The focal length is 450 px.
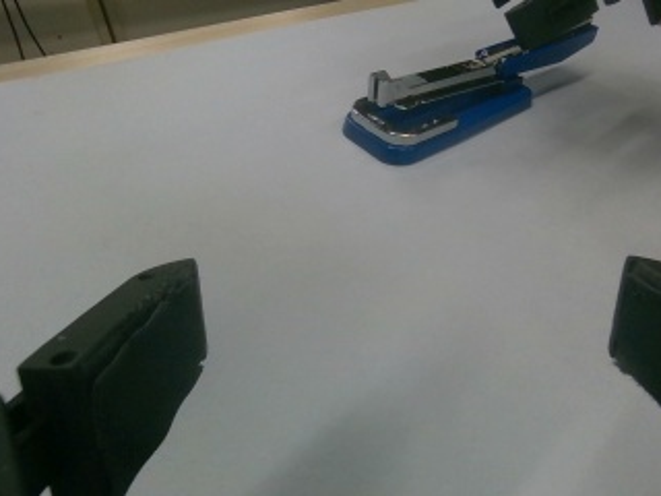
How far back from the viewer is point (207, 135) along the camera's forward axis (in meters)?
0.28

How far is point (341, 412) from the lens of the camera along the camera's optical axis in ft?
0.49

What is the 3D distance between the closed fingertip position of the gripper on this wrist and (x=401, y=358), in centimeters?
6.3

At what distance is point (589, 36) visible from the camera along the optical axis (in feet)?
1.05

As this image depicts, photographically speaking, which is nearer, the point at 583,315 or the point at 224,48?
the point at 583,315

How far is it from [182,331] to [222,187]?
0.17m

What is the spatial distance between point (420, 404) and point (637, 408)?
0.250 ft

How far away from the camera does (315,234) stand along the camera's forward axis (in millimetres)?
212

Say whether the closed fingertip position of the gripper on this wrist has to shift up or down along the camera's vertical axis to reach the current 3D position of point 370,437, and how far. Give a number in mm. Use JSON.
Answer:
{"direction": "down", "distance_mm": 54}

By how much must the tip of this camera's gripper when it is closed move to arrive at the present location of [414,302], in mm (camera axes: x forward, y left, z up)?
(70, -17, -15)

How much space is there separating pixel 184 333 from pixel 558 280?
0.17m

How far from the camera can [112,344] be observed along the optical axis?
2.61 inches

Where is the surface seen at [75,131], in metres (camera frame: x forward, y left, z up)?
(0.280, 0.153, 0.070)

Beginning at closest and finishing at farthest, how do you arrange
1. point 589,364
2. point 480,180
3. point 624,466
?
point 624,466 < point 589,364 < point 480,180

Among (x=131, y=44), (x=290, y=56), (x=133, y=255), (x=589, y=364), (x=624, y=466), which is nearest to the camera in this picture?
(x=624, y=466)

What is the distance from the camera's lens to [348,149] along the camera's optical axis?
264 millimetres

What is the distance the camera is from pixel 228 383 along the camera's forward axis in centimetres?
15.9

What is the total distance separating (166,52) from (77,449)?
1.197 feet

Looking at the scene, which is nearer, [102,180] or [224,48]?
[102,180]

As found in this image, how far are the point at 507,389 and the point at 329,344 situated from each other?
6.6cm

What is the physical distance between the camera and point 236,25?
0.48 meters

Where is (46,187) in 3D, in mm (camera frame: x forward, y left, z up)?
(240, 146, 31)

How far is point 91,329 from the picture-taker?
0.07 metres

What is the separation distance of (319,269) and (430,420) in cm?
7.9

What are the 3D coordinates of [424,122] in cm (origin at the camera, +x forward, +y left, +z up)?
(25.5, -5.4, 7.2)

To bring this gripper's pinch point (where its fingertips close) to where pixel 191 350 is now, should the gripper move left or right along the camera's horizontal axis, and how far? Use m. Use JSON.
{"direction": "left", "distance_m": 0.044}

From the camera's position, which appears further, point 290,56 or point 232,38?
point 232,38
